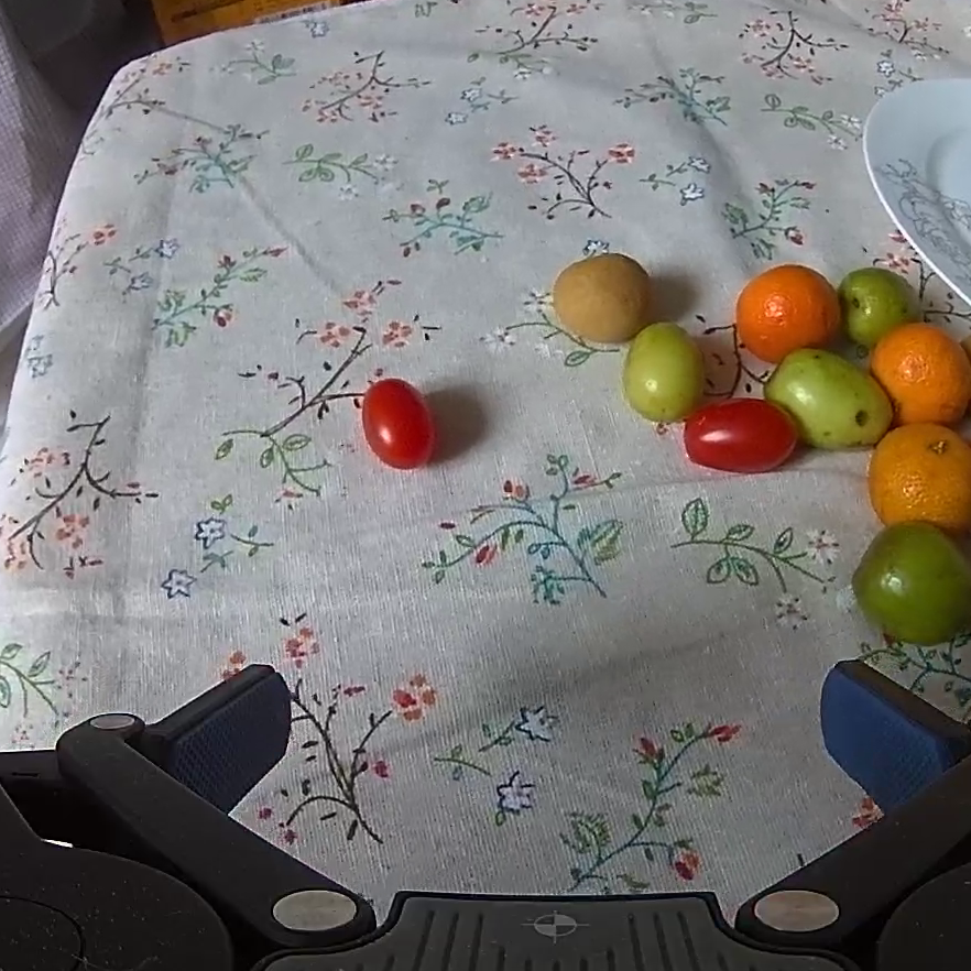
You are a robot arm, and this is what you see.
<question>What does the green fruit at x=828, y=395 measure across, in centimeters? Digits only.</question>
<answer>3</answer>
<question>How far does the green fruit at x=828, y=395 sit from the floral cloth at x=558, y=648, in centimeters? Digits only.</question>
<answer>10</answer>
